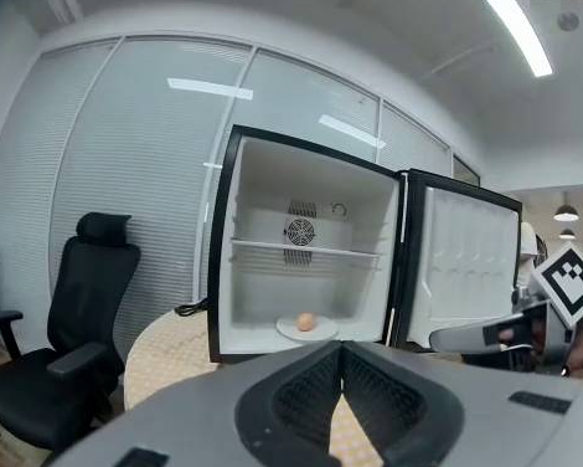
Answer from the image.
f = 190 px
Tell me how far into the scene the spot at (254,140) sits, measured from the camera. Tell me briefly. Roughly 35.5 cm from the viewpoint.
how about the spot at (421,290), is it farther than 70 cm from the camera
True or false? false
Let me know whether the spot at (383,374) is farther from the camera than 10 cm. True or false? false
